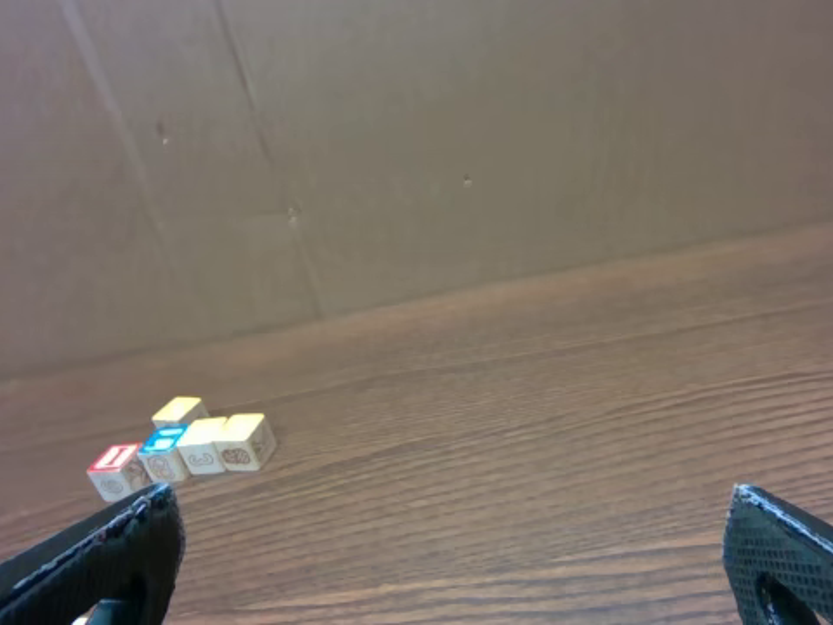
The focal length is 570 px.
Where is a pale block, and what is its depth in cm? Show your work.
Position in the image: (243, 441)
Edges: (216, 442), (275, 442)
Size in the image = 275 - 216 = 59 px
Real size ≈ 4.2 cm
Distance = focal length · real size / size in the image = 570 · 4.2 / 59 = 40.6 cm
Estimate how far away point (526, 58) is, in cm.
53.3
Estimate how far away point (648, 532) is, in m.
0.301
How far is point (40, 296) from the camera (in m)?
0.644
